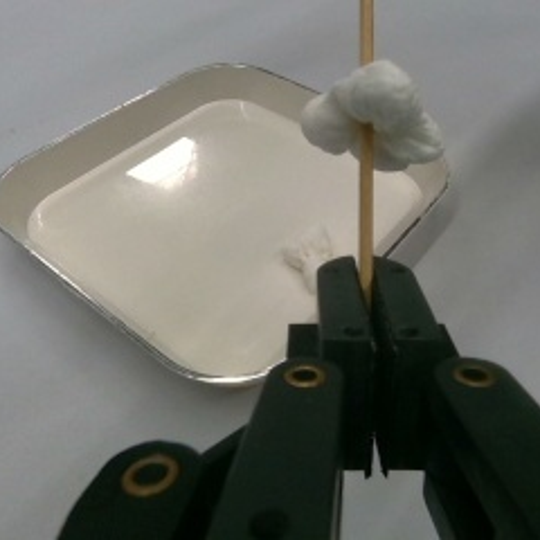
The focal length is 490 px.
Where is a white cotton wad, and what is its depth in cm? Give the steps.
Pixel: (309, 253)
Endpoints: (299, 270), (330, 244)
Size in the image = sqrt((330 - 299)^2 + (270 - 244)^2) = 40 px
True size: about 1.6 cm
Depth = focal length * true size / size in the image = 490 * 1.6 / 40 = 19.6 cm
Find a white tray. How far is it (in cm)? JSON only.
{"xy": [160, 205], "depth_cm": 21.1}
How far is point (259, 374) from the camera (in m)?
0.144
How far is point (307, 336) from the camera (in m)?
0.087
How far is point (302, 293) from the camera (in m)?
0.182
